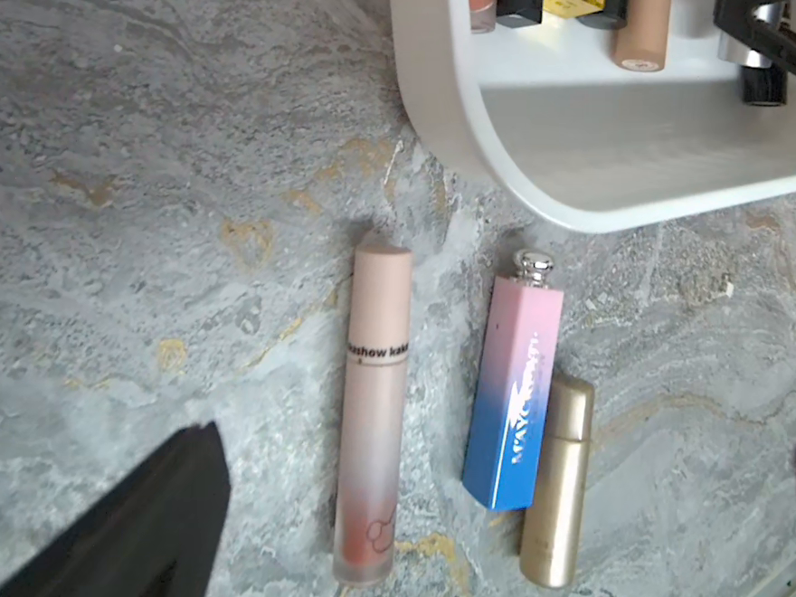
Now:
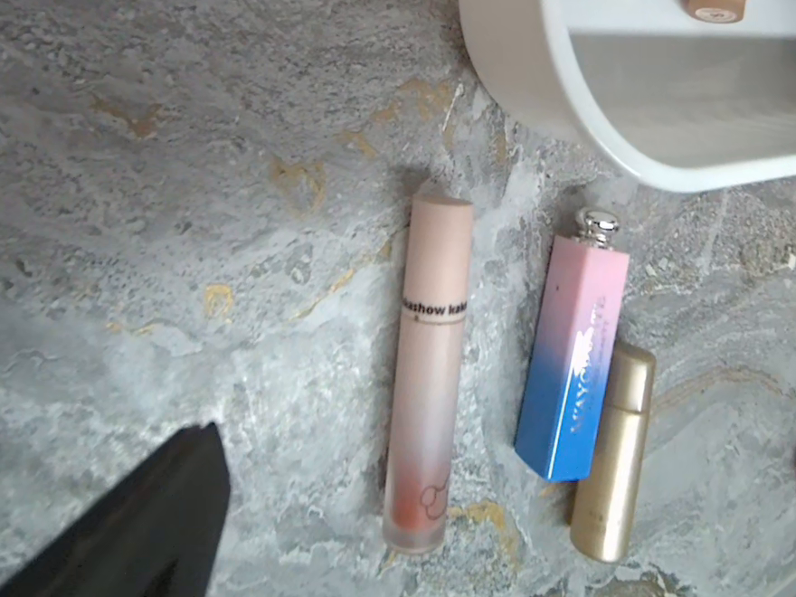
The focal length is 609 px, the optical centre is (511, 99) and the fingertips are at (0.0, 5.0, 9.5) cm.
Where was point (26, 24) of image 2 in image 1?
out of view
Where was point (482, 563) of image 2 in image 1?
[434, 596]
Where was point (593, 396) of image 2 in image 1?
[534, 427]
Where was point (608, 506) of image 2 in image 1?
[553, 533]
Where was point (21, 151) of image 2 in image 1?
out of view
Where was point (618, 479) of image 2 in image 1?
[562, 506]
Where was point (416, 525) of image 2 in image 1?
[364, 559]
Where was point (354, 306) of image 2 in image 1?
[302, 353]
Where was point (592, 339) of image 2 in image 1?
[532, 373]
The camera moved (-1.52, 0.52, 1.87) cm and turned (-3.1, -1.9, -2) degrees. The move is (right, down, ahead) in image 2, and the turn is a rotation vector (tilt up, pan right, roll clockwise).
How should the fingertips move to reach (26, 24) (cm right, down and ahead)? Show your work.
Same point in image 1: out of view, so can't triangulate
Depth by eye ≈ 13.3 cm
Right of the camera = (x - centre x) * depth / focal length = (26 - 511) * 13.3 / 609 = -10.6 cm
Down from the camera = (y - centre y) * depth / focal length = (24 - 99) * 13.3 / 609 = -1.6 cm
Offset = (right, down, depth) - fingertips = (-10.6, -1.6, 13.3) - (0.0, 5.0, 9.5) = (-10.6, -6.6, 3.8) cm
Between the fingers? no
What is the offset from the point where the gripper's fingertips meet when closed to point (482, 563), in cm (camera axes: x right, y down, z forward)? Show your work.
Same point in image 1: (434, 596)
Lens distortion: small
With the camera's turn undone = (434, 596) rotated by (3.1, 1.9, 2) degrees = (441, 539)
Shift in x = 441 - 482 = -41 px
Pixels from centre = 441 - 511 = -70 px
Depth = (focal length * move right - pixels from centre * move ahead) / shift = (609 * (-1.52) - (-70) * 1.87) / (-41) = (-925.68 - (-130.9)) / (-41) = -794.78 / (-41) = 19.4 cm
Right of the camera ≈ -0.9 cm
Down from the camera ≈ 13.9 cm
Offset = (right, down, depth) - fingertips = (-0.9, 13.9, 19.4) - (0.0, 5.0, 9.5) = (-0.9, 8.9, 9.9) cm
Between the fingers? no
